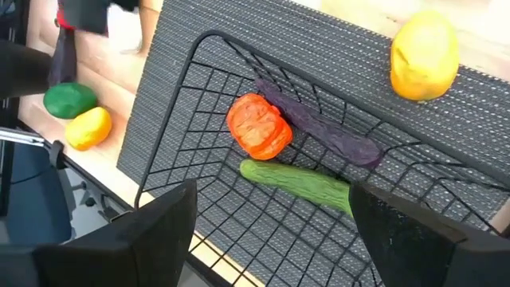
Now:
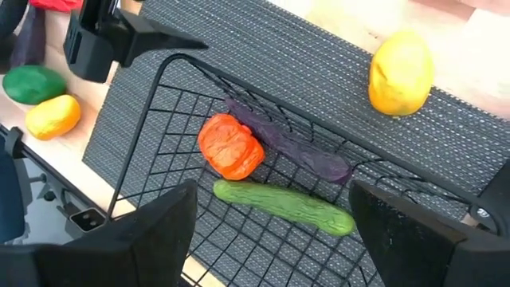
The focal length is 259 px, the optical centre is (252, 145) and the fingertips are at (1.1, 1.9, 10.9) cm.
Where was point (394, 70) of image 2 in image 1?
[416, 53]
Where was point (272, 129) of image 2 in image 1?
[302, 110]
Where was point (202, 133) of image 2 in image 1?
[232, 112]
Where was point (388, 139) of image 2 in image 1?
[415, 124]
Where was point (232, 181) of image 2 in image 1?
[259, 161]
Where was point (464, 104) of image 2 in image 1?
[498, 82]
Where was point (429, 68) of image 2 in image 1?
[455, 48]
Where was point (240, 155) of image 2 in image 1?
[268, 135]
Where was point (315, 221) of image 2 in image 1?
[341, 204]
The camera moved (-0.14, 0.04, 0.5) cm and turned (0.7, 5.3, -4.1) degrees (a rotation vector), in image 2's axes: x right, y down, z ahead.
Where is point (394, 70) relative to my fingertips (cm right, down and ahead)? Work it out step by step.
In image 1: (416, 53)
Lens distortion: small
Without the rotation = (416, 53) rotated by (-0.7, -5.3, 4.1) degrees = (389, 72)
Shift in x = 389 - 394 = -5 px, too small to triangulate
Depth by eye ≈ 23.4 cm
Right of the camera ≈ 13.0 cm
Down from the camera ≈ -6.9 cm
From the fingertips = (right, down, depth) - fingertips = (13.0, -6.9, 23.4) - (1.1, 1.9, 10.9) = (11.9, -8.8, 12.5) cm
Would the fingertips close on that exact spot? no
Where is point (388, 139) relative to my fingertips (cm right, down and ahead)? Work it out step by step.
In image 1: (415, 124)
Lens distortion: small
Without the rotation = (415, 124) rotated by (-0.7, -5.3, 4.1) degrees = (384, 138)
Shift in x = 384 - 388 = -4 px, too small to triangulate
Depth by eye ≈ 28.4 cm
Right of the camera = (x - centre x) · depth / focal length = (388 - 252) · 28.4 / 259 = 14.9 cm
Down from the camera = (y - centre y) · depth / focal length = (139 - 145) · 28.4 / 259 = -0.7 cm
From the fingertips = (right, down, depth) - fingertips = (14.9, -0.7, 28.4) - (1.1, 1.9, 10.9) = (13.8, -2.6, 17.5) cm
Would the fingertips close on that exact spot? no
